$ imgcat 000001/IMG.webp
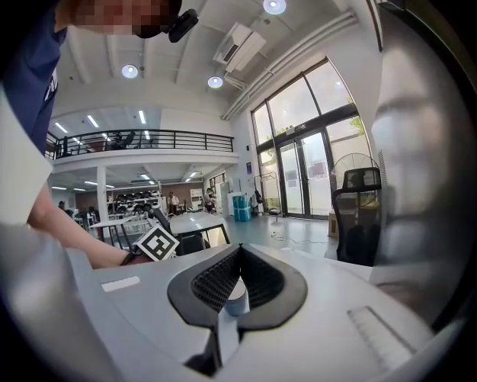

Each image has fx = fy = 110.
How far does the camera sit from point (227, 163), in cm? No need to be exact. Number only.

503

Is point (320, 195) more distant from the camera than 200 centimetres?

Yes.

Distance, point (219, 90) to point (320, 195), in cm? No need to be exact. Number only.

591

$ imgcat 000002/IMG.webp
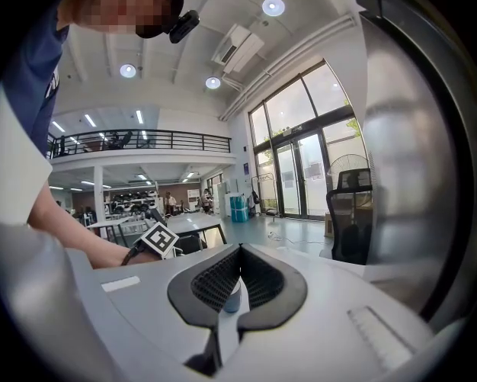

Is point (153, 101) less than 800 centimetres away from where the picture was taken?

Yes.

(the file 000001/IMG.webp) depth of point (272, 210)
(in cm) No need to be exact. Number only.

364

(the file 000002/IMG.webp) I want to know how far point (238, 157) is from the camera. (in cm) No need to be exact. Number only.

489

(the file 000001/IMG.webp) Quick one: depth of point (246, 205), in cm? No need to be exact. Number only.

382

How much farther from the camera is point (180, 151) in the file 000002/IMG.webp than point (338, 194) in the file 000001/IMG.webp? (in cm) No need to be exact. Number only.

307

